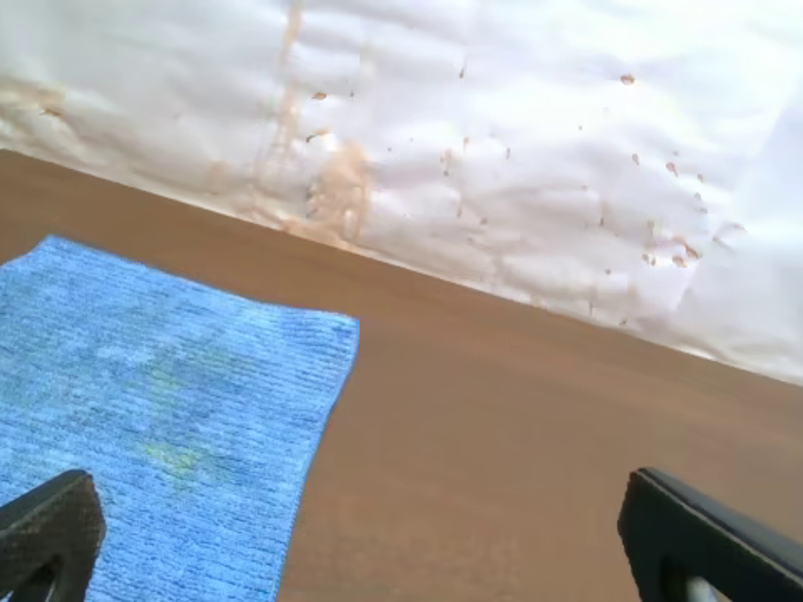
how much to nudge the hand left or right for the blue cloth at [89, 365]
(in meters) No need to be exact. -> That's 0.19 m to the left.
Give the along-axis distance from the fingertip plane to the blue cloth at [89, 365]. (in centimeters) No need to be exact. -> About 22 cm, forward only.
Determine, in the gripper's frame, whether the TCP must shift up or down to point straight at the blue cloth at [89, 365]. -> It's down.
